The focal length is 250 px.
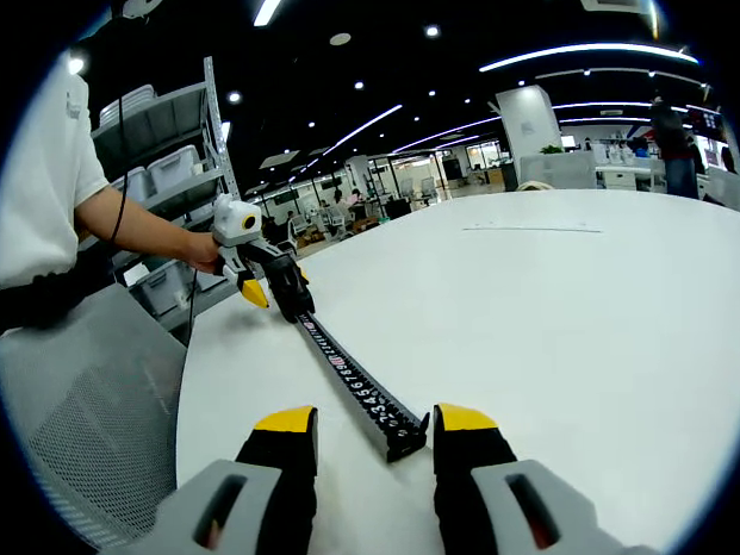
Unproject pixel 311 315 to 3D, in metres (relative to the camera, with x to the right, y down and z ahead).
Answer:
(-0.075, 0.048, 0.316)

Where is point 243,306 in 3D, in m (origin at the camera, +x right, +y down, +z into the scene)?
(-0.267, 0.059, 0.483)

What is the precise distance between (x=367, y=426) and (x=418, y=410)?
3.3 centimetres

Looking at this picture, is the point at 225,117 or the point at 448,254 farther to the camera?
the point at 225,117

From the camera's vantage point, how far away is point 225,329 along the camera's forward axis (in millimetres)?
387

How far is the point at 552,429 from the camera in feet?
0.28

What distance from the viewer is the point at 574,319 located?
5.91 inches

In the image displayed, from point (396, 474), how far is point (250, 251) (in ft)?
1.29

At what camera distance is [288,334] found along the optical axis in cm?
29.5

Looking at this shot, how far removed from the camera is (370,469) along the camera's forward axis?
0.344ft

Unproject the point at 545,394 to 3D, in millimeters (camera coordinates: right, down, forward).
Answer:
(101, 67, 108)

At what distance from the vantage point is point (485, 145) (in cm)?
493.7

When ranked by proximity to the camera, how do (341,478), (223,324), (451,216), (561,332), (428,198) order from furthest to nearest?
(428,198) → (451,216) → (223,324) → (561,332) → (341,478)

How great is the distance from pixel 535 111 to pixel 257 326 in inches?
225.69

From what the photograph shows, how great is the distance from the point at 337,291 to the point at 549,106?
5.75 meters

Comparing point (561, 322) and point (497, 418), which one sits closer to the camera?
point (497, 418)

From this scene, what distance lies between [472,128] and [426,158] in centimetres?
144.3

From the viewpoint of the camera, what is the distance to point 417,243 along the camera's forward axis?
1.689 ft

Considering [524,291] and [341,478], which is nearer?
[341,478]

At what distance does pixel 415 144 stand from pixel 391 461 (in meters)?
6.20

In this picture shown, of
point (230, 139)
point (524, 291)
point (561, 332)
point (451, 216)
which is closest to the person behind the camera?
point (561, 332)

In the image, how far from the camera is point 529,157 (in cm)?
98.4

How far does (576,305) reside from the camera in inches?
6.47
